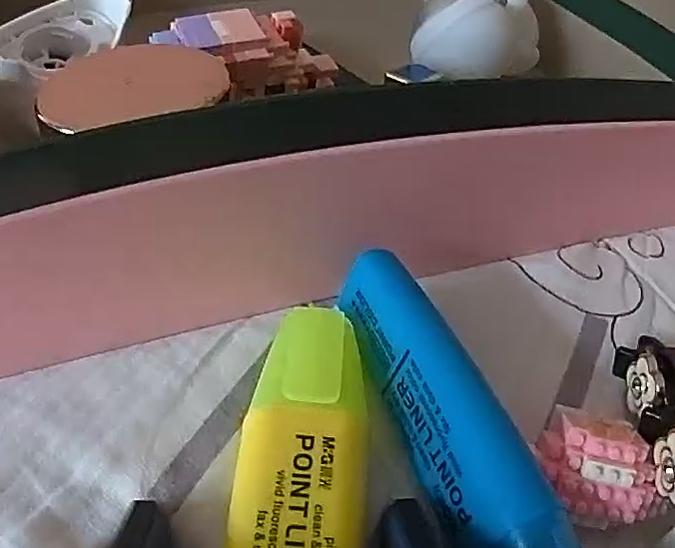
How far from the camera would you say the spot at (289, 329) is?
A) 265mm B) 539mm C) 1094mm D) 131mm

D

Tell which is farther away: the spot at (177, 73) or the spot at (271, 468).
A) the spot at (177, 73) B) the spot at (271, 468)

A

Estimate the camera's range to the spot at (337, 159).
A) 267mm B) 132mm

B

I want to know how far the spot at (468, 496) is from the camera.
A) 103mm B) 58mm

A

